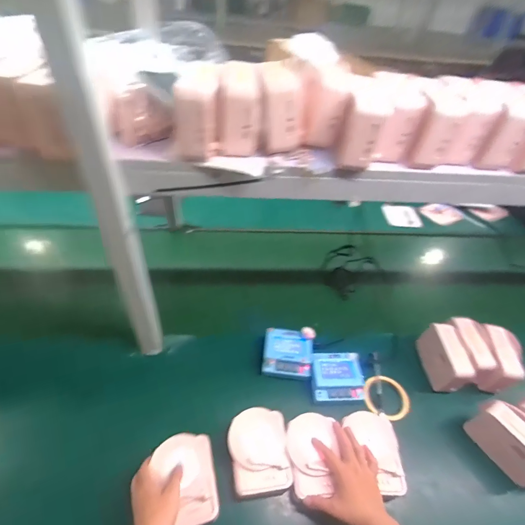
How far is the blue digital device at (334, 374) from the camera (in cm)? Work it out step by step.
Edges: (311, 378), (364, 378)
True span ≈ 11.4 cm
Span in the image = 364 − 311 = 53 px
Focal length ≈ 330 px
Distance = focal length × true span / span in the image = 330 × 11.4 / 53 = 71.0 cm
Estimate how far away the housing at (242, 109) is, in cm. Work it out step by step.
Edges: (240, 61), (239, 156)
True span ≈ 13.6 cm
Span in the image = √((240 − 239)² + (156 − 61)²) = 95 px
Distance = focal length × true span / span in the image = 330 × 13.6 / 95 = 47.2 cm
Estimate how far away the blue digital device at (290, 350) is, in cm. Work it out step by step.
Edges: (262, 352), (313, 352)
True span ≈ 11.3 cm
Span in the image = 313 − 262 = 51 px
Distance = focal length × true span / span in the image = 330 × 11.3 / 51 = 73.1 cm
